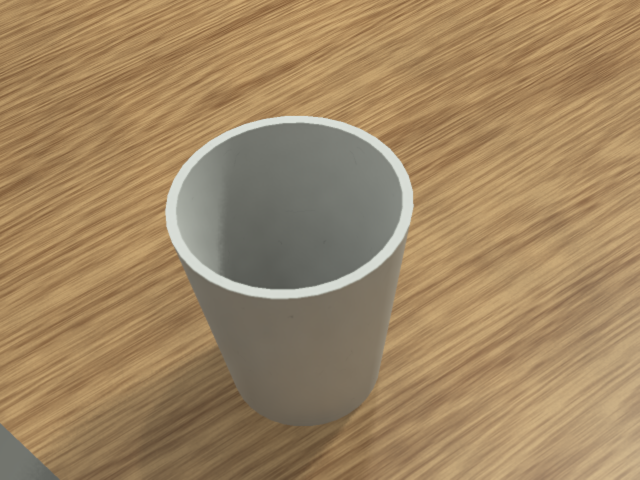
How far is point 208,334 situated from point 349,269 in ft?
0.185

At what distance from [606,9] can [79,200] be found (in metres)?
0.240

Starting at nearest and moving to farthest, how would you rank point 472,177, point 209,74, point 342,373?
point 342,373 → point 472,177 → point 209,74

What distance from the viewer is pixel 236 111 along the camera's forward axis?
48.4 centimetres

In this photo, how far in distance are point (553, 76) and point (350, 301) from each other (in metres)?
0.202

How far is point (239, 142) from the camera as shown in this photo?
36.1 centimetres

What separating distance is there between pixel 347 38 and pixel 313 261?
14.8cm

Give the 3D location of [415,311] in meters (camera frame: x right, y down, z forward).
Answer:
(0.033, 0.025, 0.412)

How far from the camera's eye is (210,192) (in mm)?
362

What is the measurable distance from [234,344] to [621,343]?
0.446 feet

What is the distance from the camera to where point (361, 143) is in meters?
0.356

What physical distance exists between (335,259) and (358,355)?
0.047 meters

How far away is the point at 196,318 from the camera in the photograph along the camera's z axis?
41.5 centimetres

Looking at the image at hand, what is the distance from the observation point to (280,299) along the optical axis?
1.039ft

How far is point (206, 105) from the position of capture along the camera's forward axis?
0.488 m

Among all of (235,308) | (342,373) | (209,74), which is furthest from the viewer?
(209,74)

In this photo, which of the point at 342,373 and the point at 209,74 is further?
the point at 209,74

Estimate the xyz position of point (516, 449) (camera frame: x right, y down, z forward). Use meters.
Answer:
(0.062, 0.066, 0.374)

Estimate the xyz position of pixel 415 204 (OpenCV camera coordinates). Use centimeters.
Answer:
(3.6, -1.3, 44.5)

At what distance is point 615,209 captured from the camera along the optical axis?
0.438 m

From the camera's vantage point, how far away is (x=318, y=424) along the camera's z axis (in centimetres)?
38.4

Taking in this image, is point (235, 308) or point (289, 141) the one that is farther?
point (289, 141)
